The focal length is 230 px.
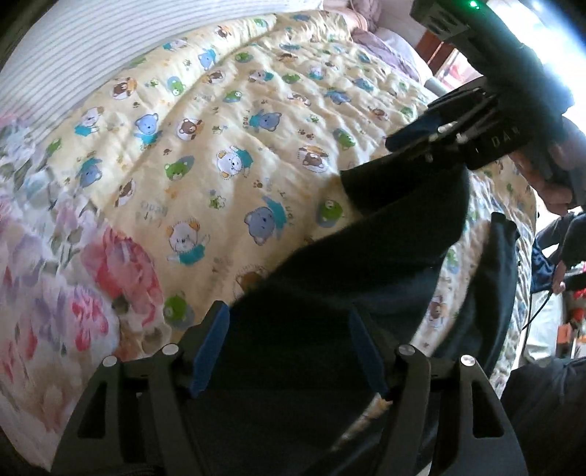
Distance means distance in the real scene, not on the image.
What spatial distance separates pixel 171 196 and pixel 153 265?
0.057 meters

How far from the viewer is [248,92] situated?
0.208m

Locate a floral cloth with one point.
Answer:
(48, 264)

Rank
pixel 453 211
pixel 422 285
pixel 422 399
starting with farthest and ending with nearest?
pixel 422 285
pixel 453 211
pixel 422 399

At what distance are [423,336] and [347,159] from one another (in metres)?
0.185

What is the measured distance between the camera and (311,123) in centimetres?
20.7

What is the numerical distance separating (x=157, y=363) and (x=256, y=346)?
8.1cm

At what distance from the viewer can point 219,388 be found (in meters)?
0.127

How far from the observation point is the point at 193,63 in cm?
19.0

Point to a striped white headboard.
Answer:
(110, 48)

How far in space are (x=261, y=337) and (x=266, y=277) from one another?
4.3cm

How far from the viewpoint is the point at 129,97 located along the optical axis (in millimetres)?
149

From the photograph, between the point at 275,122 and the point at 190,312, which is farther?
the point at 275,122

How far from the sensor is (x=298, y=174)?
0.607 feet

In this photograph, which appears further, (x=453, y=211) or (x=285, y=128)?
(x=285, y=128)

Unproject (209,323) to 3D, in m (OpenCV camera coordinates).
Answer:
(-0.034, 0.034, 0.089)

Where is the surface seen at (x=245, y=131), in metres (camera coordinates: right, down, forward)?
(-0.040, -0.108, 0.190)

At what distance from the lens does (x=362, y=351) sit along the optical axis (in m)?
0.086

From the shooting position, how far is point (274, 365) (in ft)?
0.443
